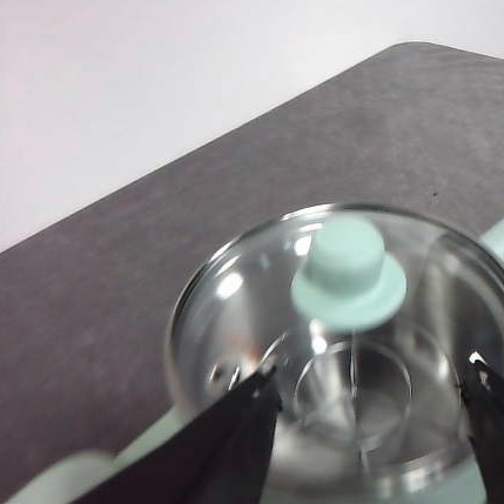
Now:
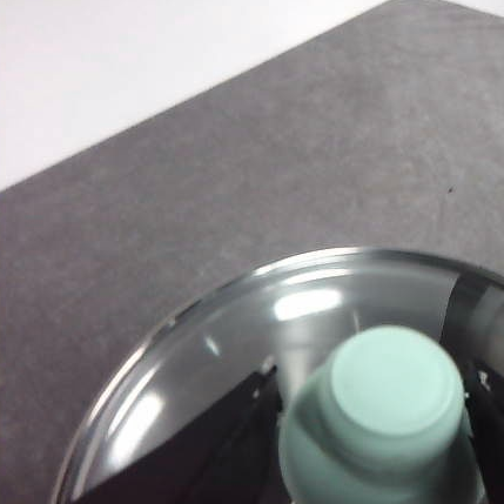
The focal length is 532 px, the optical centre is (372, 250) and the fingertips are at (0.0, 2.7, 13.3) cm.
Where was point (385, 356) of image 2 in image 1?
[348, 236]
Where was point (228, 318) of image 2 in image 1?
[271, 246]
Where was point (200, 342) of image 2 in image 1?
[256, 257]
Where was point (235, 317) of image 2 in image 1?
[275, 246]
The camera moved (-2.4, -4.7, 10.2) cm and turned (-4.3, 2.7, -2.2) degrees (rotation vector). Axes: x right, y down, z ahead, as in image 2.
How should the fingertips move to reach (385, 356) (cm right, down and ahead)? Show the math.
Match in image 1: (348, 236)
Lens distortion: small
Corrected for the turn = (348, 236) rotated by (4.3, -2.7, 2.2) degrees = (324, 194)
Disparity in y = 194 - 356 = -162 px
Pixels from centre = 194 - 250 = -56 px
Depth = (focal length × move down - pixels from centre × move ahead) / disparity = (532 × (-4.7) - (-56) × 10.2) / (-162) = (-2500.4 - (-571.2)) / (-162) = -1929.2 / (-162) = 11.9 cm
Right of the camera = (x - centre x) × depth / focal length = (385 - 372) × 11.9 / 532 = 0.3 cm
Down from the camera = (y - centre y) × depth / focal length = (356 - 250) × 11.9 / 532 = 2.4 cm
From the fingertips = (right, down, depth) - fingertips = (0.3, 2.4, 11.9) - (0.0, 2.7, 13.3) = (0.3, -0.3, -1.4) cm
Would the fingertips close on that exact spot? yes
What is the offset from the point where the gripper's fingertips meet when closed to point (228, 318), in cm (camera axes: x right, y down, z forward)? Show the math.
Match in image 1: (271, 246)
Lens distortion: small
Corrected for the turn = (271, 246) rotated by (4.3, -2.7, 2.2) degrees = (245, 201)
Disparity in y = 201 - 318 = -117 px
Pixels from centre = 201 - 250 = -49 px
Depth = (focal length × move down - pixels from centre × move ahead) / disparity = (532 × (-4.7) - (-49) × 10.2) / (-117) = (-2500.4 - (-499.8)) / (-117) = -2000.6 / (-117) = 17.1 cm
Right of the camera = (x - centre x) × depth / focal length = (228 - 372) × 17.1 / 532 = -4.6 cm
Down from the camera = (y - centre y) × depth / focal length = (318 - 250) × 17.1 / 532 = 2.2 cm
From the fingertips = (right, down, depth) - fingertips = (-4.6, 2.2, 17.1) - (0.0, 2.7, 13.3) = (-4.6, -0.5, 3.8) cm
Would the fingertips close on that exact spot? no
